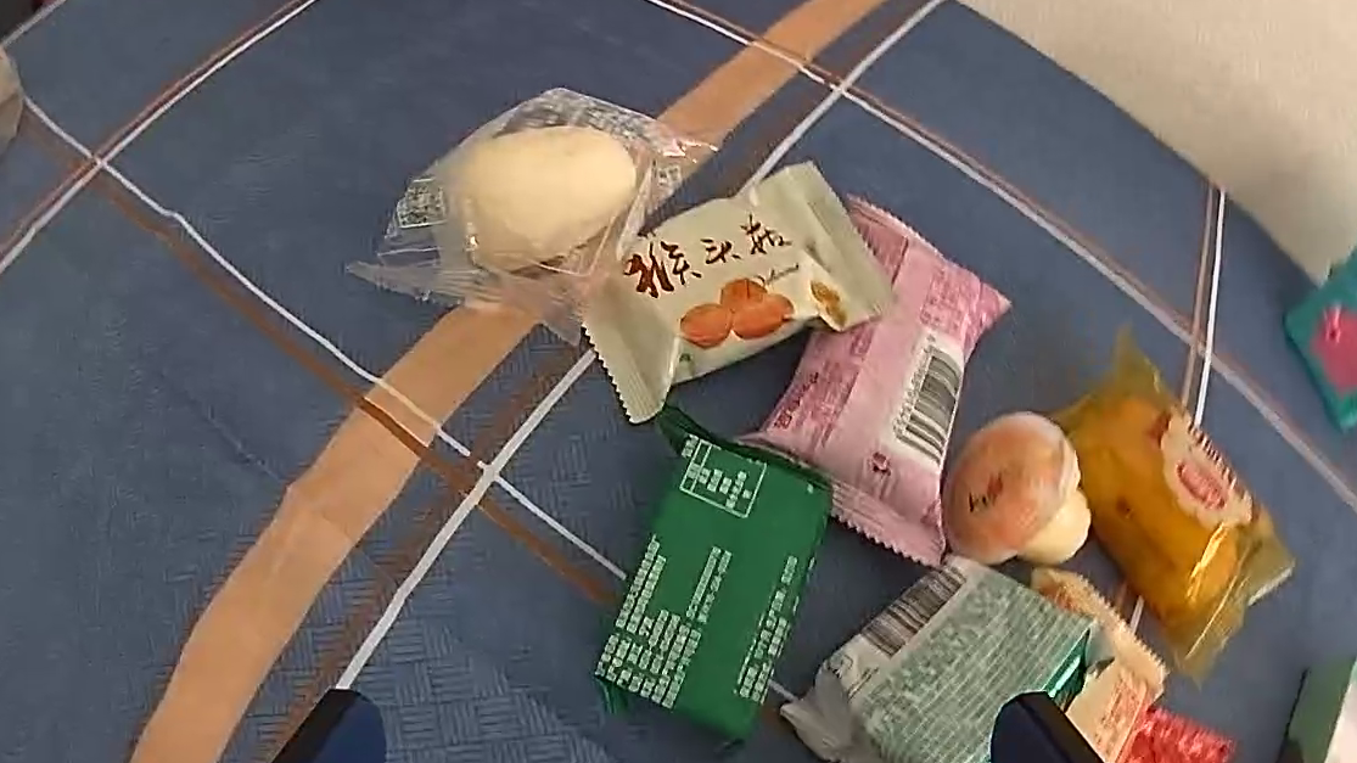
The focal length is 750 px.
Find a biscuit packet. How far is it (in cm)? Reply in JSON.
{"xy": [763, 264], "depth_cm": 21.2}
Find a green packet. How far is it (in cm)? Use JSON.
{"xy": [717, 588], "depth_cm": 17.9}
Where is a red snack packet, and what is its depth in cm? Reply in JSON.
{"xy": [1176, 758], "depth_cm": 20.2}
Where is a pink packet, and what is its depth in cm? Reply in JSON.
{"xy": [865, 407], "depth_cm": 19.7}
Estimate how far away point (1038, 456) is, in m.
0.20
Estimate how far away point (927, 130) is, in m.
0.29
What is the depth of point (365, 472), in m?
0.20
